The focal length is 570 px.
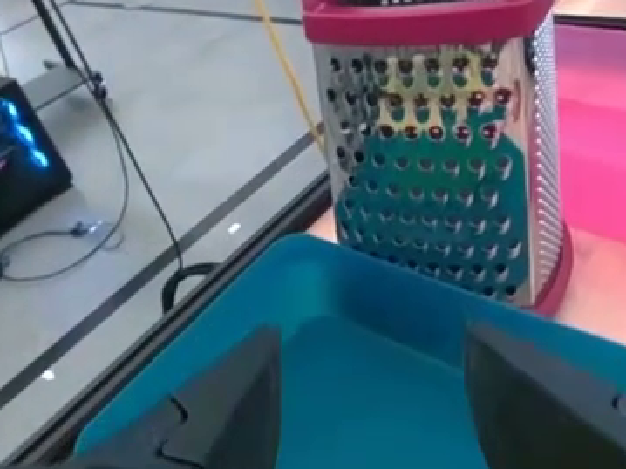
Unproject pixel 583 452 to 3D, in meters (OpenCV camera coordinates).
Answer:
(0.032, 0.026, 0.065)

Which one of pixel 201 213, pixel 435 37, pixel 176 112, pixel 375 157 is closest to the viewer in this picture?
pixel 435 37

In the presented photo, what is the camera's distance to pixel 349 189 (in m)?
0.326

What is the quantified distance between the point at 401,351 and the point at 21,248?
2.048 m

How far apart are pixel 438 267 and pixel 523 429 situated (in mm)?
254

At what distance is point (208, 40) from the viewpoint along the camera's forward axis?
10.613 ft

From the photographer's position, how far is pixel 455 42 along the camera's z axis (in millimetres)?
240

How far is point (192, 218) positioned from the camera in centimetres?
195.7

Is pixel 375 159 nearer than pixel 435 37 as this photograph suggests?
No

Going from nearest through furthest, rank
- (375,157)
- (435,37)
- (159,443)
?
(159,443) < (435,37) < (375,157)

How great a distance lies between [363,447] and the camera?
31.1cm

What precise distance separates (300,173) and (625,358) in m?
1.804

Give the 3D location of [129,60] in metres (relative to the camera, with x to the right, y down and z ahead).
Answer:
(-1.055, -1.003, 3.259)

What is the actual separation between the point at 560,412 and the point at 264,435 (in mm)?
41

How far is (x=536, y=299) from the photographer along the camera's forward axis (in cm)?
33.5

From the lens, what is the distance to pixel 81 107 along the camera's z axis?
291.0 centimetres

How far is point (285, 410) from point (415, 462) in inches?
3.31

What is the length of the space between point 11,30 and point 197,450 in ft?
13.405

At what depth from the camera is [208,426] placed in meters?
0.066

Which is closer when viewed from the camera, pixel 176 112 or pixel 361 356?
pixel 361 356

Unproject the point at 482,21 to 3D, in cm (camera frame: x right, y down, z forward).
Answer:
(6.9, -8.7, 23.2)

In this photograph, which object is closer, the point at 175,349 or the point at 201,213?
the point at 175,349

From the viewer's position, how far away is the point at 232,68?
2.861m
